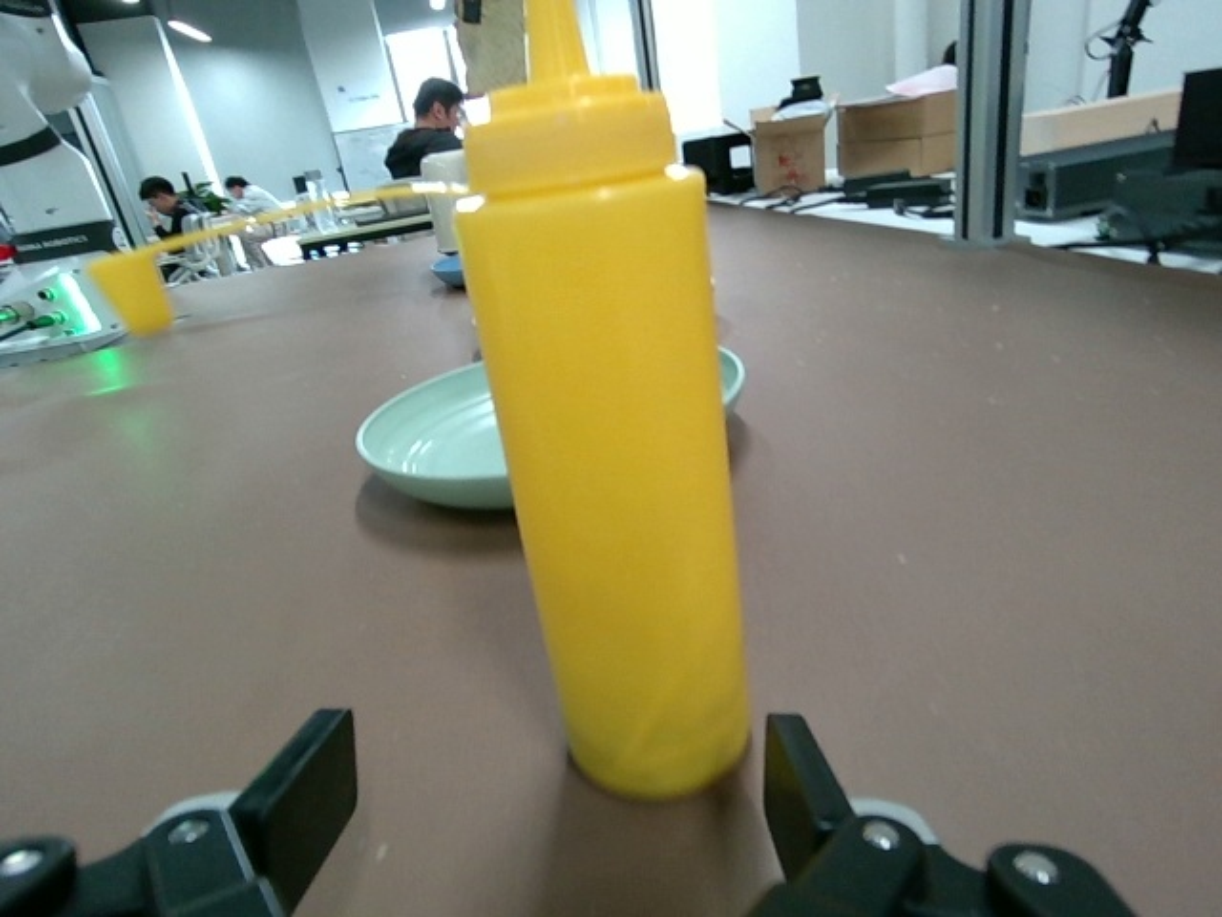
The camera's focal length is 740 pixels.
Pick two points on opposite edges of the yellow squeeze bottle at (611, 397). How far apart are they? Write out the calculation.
True span ≈ 4.0 cm
Opposite edges: (498, 407), (718, 388)
Span in the image = √((718 − 498)² + (407 − 388)²) = 221 px
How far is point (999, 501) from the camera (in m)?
0.271
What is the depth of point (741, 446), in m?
0.354
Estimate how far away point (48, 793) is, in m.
0.208
